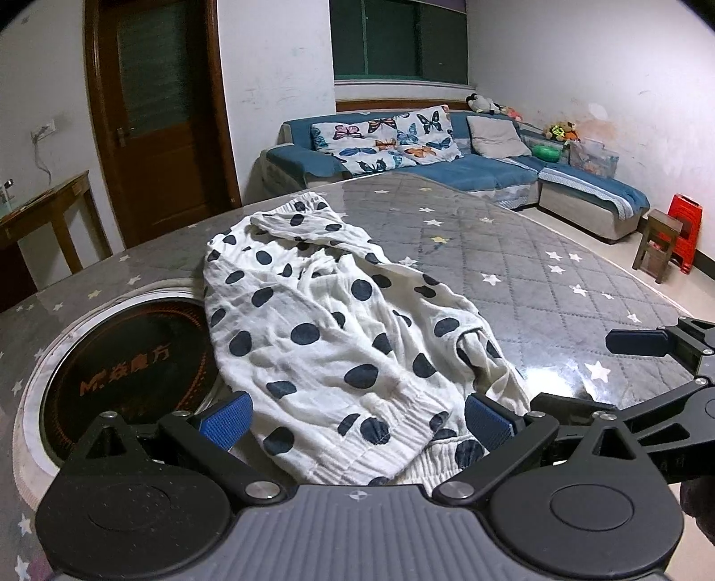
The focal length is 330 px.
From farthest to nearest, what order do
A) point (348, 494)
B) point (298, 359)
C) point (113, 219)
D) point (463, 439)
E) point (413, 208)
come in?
point (113, 219)
point (413, 208)
point (298, 359)
point (463, 439)
point (348, 494)

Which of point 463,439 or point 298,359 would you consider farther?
point 298,359

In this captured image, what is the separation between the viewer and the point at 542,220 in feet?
6.877

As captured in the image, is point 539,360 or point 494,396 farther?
point 539,360

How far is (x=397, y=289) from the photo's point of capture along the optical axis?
310 millimetres

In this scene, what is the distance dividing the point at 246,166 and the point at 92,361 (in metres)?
2.026

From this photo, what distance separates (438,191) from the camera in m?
0.591

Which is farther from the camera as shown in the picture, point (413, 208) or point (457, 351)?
point (413, 208)

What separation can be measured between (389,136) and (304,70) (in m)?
0.761

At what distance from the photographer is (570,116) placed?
7.115 feet

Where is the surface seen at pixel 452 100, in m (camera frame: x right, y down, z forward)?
(0.898, -2.087, 2.670)

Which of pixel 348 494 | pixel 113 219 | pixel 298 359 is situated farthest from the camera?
pixel 113 219

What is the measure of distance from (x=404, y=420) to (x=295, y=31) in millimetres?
2376

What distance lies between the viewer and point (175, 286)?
369 mm

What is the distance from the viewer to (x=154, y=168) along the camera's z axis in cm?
177.9

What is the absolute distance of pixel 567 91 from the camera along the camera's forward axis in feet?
6.743

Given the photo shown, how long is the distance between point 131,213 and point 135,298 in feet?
6.292

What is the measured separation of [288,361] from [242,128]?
6.931 feet

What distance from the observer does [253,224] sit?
1.540 feet

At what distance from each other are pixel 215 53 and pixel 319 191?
1743mm

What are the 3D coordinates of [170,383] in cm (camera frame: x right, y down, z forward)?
(-16.2, 5.8, 24.8)

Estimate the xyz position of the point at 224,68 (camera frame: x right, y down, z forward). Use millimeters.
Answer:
(-837, -1514, 1501)

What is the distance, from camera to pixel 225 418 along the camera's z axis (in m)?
0.108
